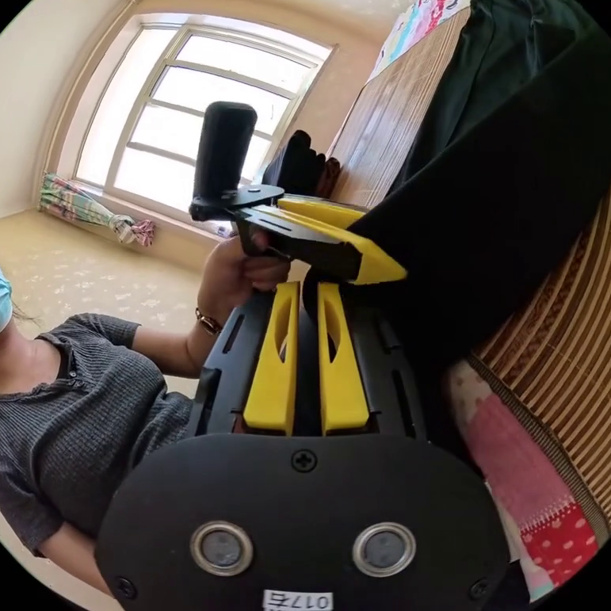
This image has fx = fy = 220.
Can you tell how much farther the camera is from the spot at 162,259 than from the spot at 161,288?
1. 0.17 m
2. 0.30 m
2. 0.30 m
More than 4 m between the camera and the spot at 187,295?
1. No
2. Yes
1. No
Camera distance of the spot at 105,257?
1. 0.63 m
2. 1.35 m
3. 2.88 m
2. 1.35 m
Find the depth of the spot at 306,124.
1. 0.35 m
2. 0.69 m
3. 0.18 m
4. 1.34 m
4. 1.34 m
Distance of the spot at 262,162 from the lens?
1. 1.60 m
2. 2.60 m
1. 1.60 m
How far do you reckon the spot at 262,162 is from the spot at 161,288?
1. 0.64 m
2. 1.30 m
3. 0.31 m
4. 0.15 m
2. 1.30 m
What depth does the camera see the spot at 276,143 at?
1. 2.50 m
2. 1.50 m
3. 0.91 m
2. 1.50 m
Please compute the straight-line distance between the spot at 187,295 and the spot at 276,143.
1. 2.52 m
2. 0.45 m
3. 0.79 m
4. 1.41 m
4. 1.41 m
